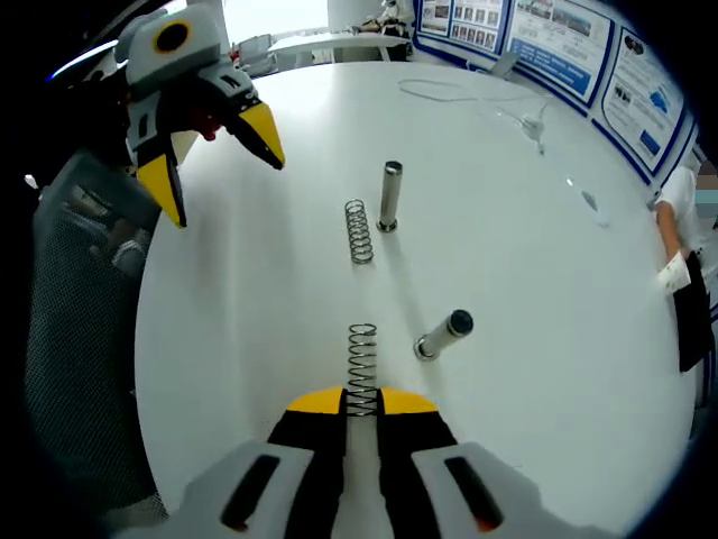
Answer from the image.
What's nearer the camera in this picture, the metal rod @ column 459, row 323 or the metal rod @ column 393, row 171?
metal rod @ column 459, row 323
